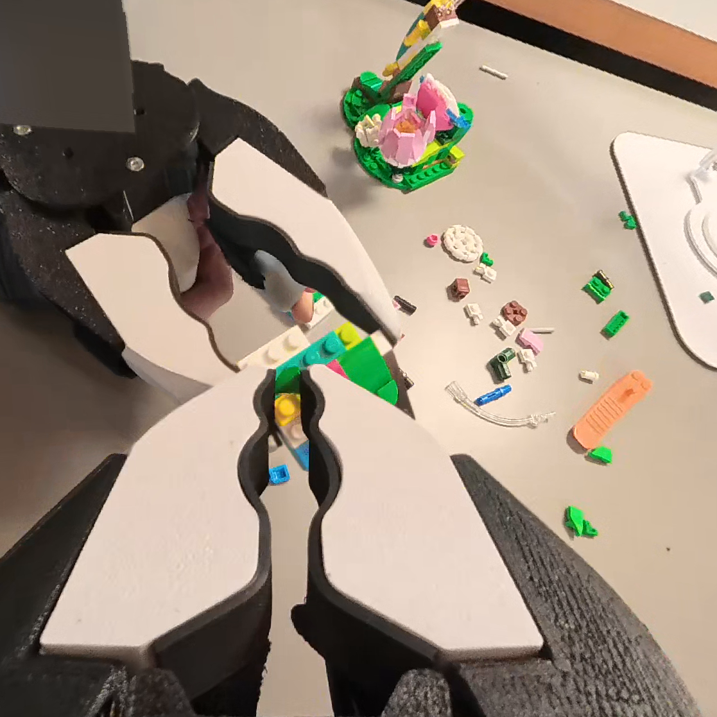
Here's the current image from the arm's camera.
Need depth of pixel (251,70) from the camera.
Answer:
Looking through the camera, pixel (251,70) is about 38.6 cm away.
Tell me the distance from the camera to pixel (296,116).
Answer:
Pixel (296,116) is at a depth of 38.0 cm.
Guess how far pixel (491,13) is from the lens.
Answer:
The distance between the lens and pixel (491,13) is 53.4 cm.
Depth of pixel (107,329) from the viewer?
Answer:
In camera coordinates, pixel (107,329) has a depth of 15.2 cm.
Which one's nearer, pixel (217,228) or pixel (567,55)?
Answer:
In the comparison between pixel (217,228) and pixel (567,55), the closer to the camera is pixel (217,228).
